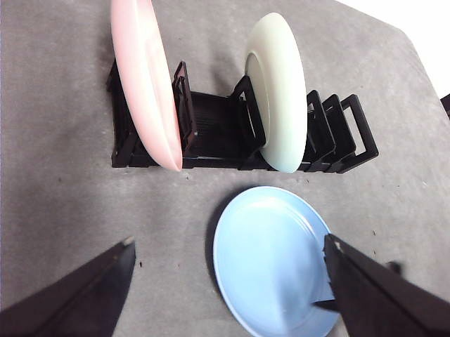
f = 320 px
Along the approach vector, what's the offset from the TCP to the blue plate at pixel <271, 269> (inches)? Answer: Approx. 9.5 in.
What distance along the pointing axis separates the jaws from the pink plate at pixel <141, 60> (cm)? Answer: Approx. 15.5 cm.
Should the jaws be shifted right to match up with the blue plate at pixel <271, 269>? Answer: Yes.
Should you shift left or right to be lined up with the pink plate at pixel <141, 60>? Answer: Left.
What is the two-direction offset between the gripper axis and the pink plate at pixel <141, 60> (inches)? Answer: 2.7 in left, 2.5 in up.
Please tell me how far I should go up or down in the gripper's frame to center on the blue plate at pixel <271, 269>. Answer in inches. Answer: 7.9 in down.
